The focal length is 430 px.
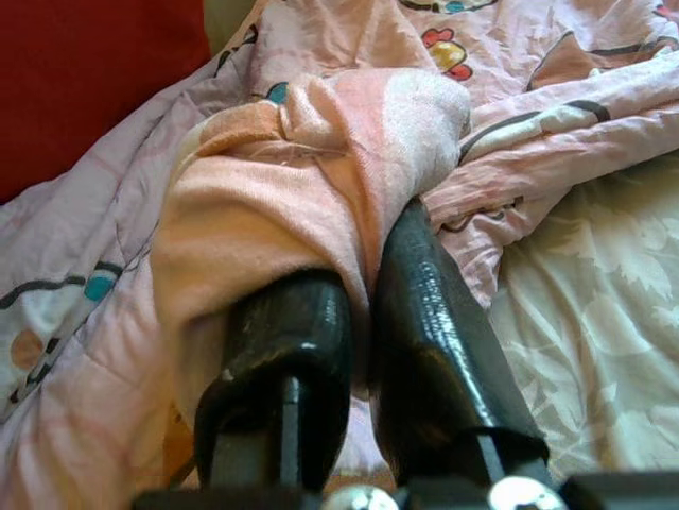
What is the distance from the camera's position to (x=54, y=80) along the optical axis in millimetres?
439

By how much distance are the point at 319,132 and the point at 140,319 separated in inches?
14.50

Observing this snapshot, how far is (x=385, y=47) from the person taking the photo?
573mm

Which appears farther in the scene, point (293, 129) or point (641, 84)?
point (641, 84)

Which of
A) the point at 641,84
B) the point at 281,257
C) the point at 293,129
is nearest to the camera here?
the point at 281,257

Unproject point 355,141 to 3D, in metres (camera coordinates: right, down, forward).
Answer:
(0.004, -0.020, 0.075)

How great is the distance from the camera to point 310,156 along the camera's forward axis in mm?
79

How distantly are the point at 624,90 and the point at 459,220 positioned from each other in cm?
19.3

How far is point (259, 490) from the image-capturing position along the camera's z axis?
0.161 ft

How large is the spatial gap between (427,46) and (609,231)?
1.146 ft

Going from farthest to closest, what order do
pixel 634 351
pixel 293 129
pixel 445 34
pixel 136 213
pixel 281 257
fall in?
pixel 445 34, pixel 136 213, pixel 634 351, pixel 293 129, pixel 281 257

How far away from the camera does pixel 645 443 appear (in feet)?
0.936

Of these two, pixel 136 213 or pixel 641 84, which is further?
pixel 136 213

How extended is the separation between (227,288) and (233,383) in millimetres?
16

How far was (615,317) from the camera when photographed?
337 mm

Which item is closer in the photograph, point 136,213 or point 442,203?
point 442,203

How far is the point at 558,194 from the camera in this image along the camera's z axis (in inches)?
14.77

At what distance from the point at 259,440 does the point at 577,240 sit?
39.2 centimetres

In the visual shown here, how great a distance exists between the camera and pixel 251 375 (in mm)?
67

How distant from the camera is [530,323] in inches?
13.67

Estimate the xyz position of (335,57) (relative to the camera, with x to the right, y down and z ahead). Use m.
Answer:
(0.002, -0.275, 0.594)

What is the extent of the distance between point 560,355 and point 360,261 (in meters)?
0.326

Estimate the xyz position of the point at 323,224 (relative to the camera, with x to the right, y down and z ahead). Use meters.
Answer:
(-0.002, -0.004, 0.064)
